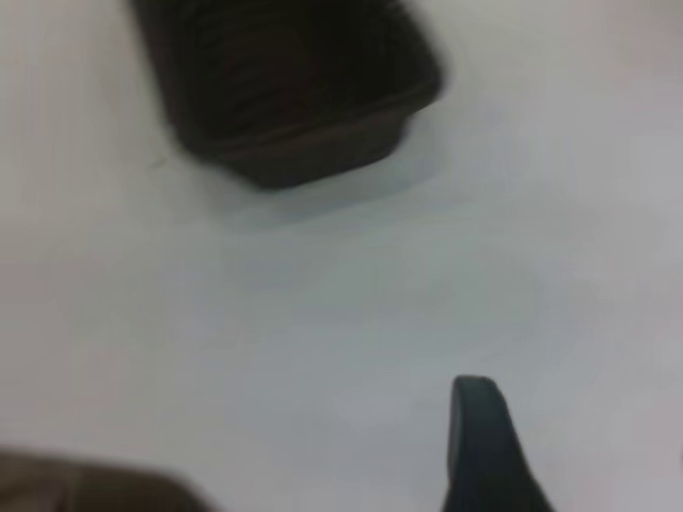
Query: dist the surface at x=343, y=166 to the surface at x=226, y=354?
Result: Approx. 6.7 inches.
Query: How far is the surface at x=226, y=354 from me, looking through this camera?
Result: Approx. 18.1 inches.
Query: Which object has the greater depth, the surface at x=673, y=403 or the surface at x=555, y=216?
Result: The surface at x=555, y=216.
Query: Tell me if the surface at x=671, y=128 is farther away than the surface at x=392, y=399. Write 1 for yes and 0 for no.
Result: 1
